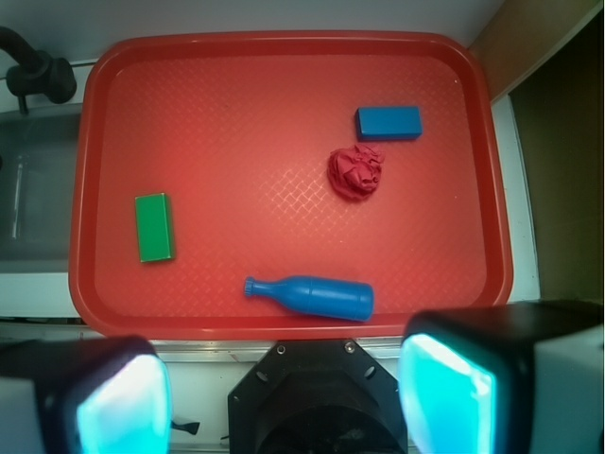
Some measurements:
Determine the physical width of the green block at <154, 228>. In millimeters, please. 36 mm
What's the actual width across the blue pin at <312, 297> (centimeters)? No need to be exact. 3 cm wide.
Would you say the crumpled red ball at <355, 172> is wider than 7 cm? No.
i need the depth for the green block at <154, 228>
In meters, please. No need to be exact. Close to 0.30 m.
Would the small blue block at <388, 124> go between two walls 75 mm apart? Yes.
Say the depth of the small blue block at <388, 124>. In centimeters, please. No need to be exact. The depth is 32 cm.
